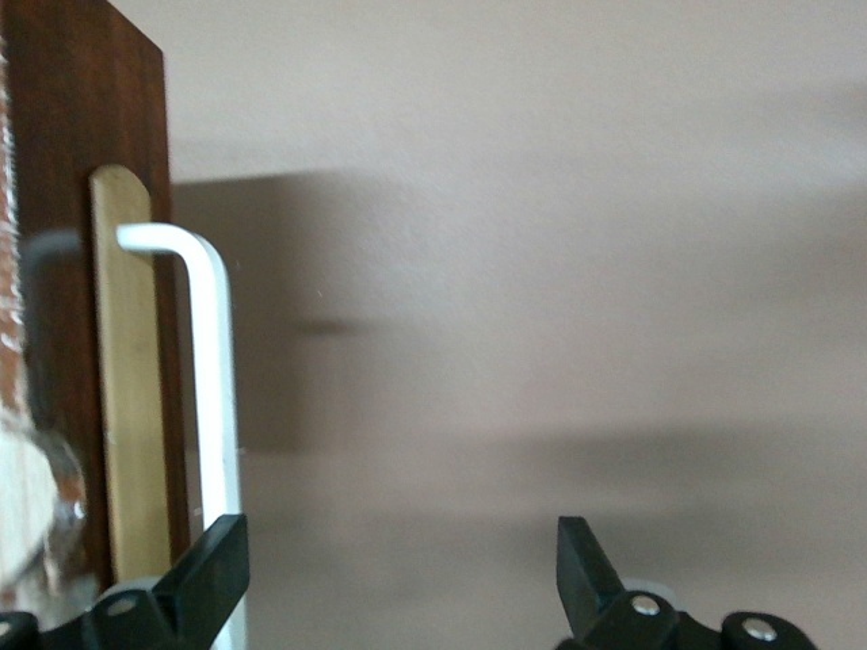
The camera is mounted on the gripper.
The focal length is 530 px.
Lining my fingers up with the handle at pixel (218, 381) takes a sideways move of 63 mm to the left.
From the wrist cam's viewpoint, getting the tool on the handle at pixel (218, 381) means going up.
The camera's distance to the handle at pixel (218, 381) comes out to 176 mm.
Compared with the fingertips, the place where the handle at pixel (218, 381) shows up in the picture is higher.
